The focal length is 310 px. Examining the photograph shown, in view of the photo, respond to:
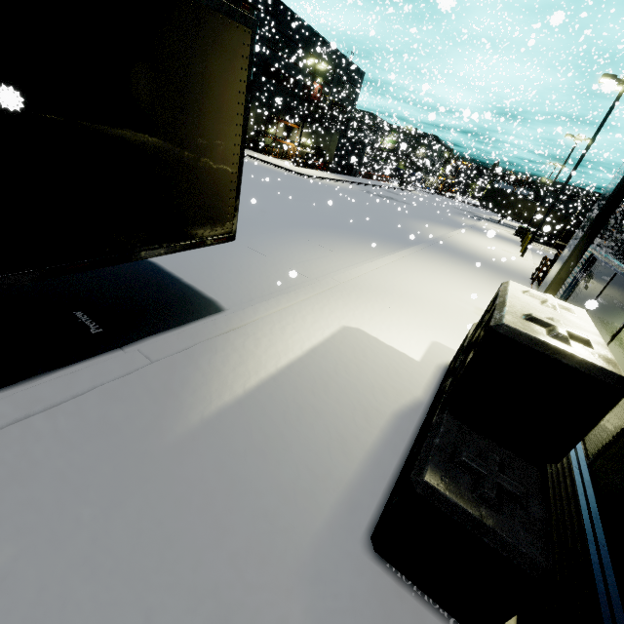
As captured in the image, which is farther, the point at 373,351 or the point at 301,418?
the point at 373,351

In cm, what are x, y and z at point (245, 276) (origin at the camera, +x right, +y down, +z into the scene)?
(-157, -84, 736)

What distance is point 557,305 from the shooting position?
137 inches

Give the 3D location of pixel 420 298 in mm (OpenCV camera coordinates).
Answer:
(2937, -356, 8430)

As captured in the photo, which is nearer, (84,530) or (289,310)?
(84,530)

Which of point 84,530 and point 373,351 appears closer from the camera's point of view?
point 84,530

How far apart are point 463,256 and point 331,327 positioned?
12.2 m

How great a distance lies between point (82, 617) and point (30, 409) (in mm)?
1830

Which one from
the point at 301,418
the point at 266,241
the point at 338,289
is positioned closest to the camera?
the point at 301,418

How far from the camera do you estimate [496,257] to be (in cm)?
1759

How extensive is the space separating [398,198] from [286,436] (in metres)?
39.7

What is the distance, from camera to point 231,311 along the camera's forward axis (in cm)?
571

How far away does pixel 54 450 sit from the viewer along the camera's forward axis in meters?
2.67

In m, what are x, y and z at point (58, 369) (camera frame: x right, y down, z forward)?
(-2.96, 0.67, 3.64)

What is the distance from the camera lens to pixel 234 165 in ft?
14.4

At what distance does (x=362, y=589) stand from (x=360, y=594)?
0.04 metres

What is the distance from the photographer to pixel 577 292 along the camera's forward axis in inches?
230

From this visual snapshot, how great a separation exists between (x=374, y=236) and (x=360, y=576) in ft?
46.8

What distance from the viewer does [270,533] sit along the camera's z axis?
2.56 meters

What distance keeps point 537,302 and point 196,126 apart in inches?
173

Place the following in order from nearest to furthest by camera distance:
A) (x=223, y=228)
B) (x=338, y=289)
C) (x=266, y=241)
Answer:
(x=223, y=228), (x=338, y=289), (x=266, y=241)

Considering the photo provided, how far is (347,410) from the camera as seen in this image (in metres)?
4.01

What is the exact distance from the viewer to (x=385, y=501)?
3.06 meters
